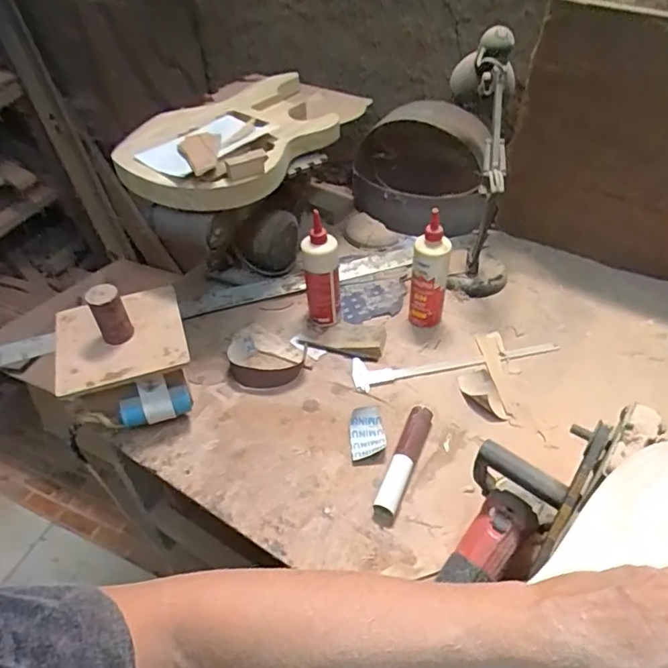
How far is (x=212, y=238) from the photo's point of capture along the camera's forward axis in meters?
0.862

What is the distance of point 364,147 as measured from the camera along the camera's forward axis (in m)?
1.333

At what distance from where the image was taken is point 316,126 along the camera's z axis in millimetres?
979

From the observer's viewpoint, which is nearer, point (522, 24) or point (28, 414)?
point (522, 24)

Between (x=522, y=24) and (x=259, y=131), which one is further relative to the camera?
(x=522, y=24)

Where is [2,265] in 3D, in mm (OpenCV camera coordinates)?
(-1057, -217, 1665)

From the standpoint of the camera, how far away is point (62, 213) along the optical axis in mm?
1675

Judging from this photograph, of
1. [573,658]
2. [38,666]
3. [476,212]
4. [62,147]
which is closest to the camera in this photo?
[38,666]

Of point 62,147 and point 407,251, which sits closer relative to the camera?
point 407,251

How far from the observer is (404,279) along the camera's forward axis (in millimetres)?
1116

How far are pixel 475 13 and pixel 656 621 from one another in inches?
44.69

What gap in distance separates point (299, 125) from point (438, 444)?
61.0 centimetres

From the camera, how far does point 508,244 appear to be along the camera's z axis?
47.77 inches

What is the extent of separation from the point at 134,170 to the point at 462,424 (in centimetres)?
67.1

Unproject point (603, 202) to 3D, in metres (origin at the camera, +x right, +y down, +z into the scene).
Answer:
(0.551, -0.269, 1.067)

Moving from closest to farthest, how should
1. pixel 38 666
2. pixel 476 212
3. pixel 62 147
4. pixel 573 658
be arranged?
pixel 38 666 < pixel 573 658 < pixel 476 212 < pixel 62 147

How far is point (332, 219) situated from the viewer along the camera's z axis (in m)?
1.305

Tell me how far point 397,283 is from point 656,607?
0.840 meters

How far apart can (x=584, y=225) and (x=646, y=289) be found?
0.604 feet

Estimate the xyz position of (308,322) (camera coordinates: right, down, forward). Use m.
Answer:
(-0.051, -0.022, 1.054)

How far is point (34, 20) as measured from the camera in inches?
52.51

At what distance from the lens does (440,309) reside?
3.323 feet

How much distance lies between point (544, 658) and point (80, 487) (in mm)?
1518
